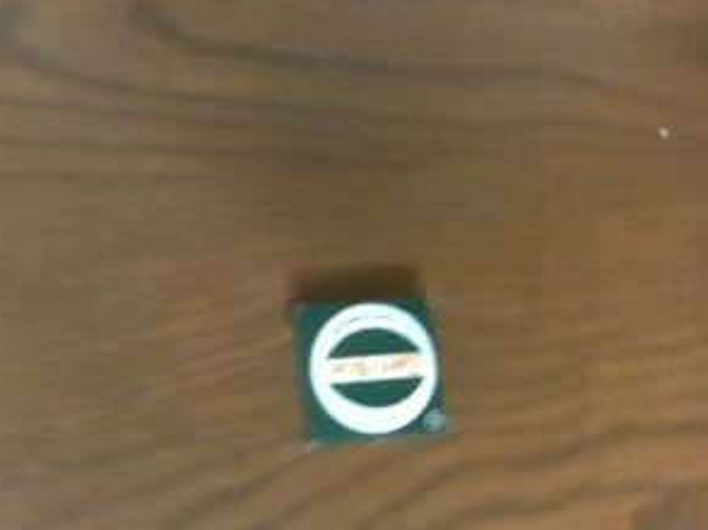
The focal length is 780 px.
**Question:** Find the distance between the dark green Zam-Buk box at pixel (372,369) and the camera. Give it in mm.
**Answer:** Around 341mm

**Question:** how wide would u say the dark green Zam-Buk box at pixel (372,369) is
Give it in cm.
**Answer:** Around 6.3cm

